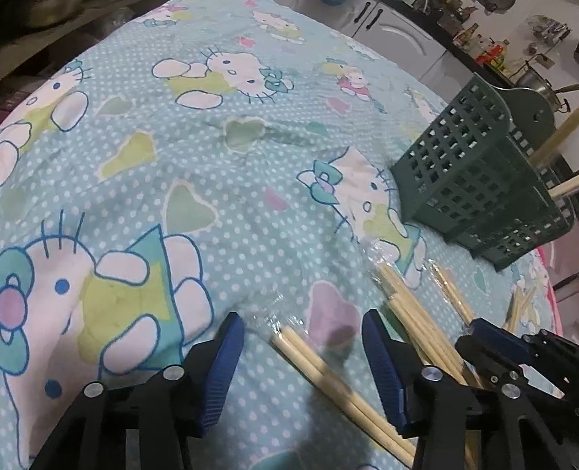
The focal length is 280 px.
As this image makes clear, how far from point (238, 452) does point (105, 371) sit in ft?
0.196

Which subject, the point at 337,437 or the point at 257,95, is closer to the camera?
the point at 337,437

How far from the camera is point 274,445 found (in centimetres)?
9.1

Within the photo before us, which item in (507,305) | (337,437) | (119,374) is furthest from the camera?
(507,305)

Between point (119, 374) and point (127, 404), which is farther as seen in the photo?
point (119, 374)

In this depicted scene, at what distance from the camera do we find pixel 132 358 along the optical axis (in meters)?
0.088

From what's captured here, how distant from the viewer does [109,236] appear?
107mm

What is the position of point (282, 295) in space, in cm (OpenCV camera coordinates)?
(-0.4, 2.8, 13.1)

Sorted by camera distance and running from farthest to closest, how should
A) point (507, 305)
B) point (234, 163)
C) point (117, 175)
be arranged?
point (507, 305) > point (234, 163) > point (117, 175)

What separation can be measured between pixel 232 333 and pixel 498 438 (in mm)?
94

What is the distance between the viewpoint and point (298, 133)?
8.03 inches

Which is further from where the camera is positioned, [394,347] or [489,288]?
[489,288]

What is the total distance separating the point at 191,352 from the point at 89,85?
196 mm

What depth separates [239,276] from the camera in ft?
0.416

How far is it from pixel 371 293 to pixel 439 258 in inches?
3.75

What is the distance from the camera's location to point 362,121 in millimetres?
268

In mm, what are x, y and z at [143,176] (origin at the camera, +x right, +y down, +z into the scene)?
(-75, -31, 130)

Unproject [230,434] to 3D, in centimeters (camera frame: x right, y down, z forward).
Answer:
(-2.4, 7.7, 8.8)

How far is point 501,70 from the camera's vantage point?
1.091 metres

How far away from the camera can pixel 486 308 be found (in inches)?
8.27

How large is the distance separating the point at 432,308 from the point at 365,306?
66 millimetres

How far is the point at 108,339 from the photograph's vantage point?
0.087 m
